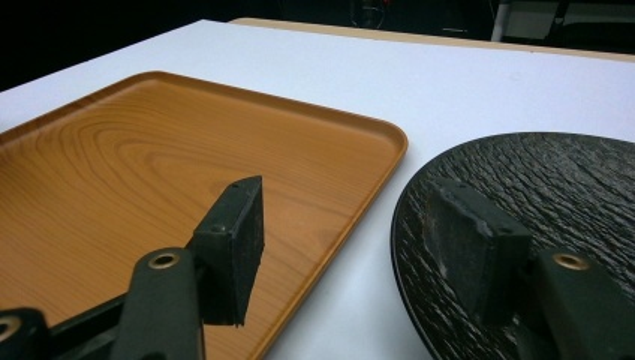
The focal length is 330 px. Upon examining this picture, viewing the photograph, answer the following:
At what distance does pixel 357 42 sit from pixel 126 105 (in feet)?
1.045

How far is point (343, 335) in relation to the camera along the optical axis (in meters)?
0.159

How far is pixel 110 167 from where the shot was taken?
28.7 centimetres

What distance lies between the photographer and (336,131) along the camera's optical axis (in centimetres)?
29.3

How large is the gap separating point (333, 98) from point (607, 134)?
238 mm

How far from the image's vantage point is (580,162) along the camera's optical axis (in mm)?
210

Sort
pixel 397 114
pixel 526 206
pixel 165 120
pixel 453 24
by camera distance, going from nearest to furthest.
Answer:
1. pixel 526 206
2. pixel 397 114
3. pixel 165 120
4. pixel 453 24

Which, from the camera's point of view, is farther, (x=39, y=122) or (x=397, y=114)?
(x=39, y=122)

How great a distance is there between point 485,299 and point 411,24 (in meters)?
2.156

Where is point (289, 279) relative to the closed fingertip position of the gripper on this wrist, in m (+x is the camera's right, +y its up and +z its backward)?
(-0.024, -0.049, -0.068)

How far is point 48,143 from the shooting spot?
0.336 metres

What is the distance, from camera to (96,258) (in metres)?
0.208

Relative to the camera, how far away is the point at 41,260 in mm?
213

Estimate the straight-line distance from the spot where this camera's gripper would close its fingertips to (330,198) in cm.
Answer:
11.5

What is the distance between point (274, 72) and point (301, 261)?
0.299m

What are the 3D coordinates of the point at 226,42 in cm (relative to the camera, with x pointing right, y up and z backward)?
(-14.9, 22.5, -53.6)

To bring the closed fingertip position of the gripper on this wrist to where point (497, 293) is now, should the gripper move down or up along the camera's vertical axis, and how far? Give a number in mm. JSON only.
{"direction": "down", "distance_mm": 18}

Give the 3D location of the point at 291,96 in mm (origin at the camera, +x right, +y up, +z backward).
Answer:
(-29, 92, -363)

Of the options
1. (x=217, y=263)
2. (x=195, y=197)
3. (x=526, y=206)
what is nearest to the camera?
(x=217, y=263)

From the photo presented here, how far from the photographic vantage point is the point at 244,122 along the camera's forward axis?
1.061 ft

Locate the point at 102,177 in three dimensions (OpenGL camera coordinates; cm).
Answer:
(-18.3, 0.1, -27.7)

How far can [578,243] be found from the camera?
175mm

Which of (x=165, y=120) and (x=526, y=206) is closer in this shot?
(x=526, y=206)

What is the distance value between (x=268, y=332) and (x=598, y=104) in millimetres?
338

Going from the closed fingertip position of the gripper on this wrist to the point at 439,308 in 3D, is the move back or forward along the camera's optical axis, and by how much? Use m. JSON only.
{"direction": "forward", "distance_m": 0.033}

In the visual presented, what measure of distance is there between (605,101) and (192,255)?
37.6 cm

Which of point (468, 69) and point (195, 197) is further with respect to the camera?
point (468, 69)
